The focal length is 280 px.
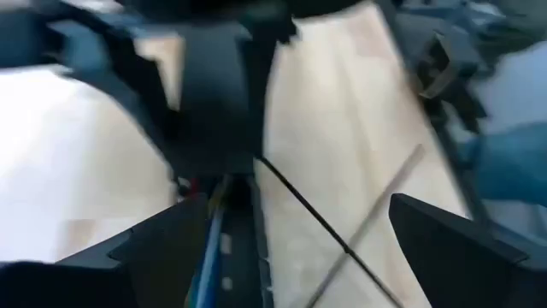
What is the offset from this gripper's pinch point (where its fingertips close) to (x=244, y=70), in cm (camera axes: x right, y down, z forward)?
(-2.6, -6.3, 3.3)

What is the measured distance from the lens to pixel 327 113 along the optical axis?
252 millimetres

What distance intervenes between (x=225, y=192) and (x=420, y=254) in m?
0.133

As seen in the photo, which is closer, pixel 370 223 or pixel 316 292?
pixel 316 292

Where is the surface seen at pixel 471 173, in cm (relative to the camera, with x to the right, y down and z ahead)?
(16.4, 1.4, 23.0)

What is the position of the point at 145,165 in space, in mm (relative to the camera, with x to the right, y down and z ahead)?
(-99, 7, 210)

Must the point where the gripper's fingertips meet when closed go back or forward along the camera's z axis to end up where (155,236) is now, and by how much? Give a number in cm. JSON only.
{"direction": "back", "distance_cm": 4.1}

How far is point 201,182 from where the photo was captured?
172 millimetres

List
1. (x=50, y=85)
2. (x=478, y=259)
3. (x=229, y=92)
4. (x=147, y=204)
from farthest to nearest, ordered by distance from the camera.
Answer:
(x=50, y=85)
(x=147, y=204)
(x=229, y=92)
(x=478, y=259)

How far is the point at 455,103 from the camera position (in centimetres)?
23.6

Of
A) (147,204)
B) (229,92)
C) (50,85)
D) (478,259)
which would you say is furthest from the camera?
(50,85)

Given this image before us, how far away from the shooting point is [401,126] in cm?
25.4

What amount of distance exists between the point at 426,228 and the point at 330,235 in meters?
0.122

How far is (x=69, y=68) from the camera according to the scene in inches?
5.16

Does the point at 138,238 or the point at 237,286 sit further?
the point at 237,286

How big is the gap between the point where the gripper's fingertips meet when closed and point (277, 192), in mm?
103

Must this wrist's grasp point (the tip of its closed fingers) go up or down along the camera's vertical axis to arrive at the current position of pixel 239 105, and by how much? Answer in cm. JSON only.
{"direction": "up", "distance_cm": 4.9}

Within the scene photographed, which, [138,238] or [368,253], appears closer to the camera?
[138,238]

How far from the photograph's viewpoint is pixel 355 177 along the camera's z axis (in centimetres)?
22.5

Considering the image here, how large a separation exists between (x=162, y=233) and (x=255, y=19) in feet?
0.350

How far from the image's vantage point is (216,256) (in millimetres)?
184

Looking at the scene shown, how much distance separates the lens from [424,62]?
0.252m

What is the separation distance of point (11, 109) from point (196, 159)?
0.174m

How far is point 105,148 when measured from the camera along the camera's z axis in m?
0.213

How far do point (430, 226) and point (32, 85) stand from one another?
30.2 cm

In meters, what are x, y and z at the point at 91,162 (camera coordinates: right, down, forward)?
(-0.138, 0.005, 0.206)

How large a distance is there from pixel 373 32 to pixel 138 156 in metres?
0.279
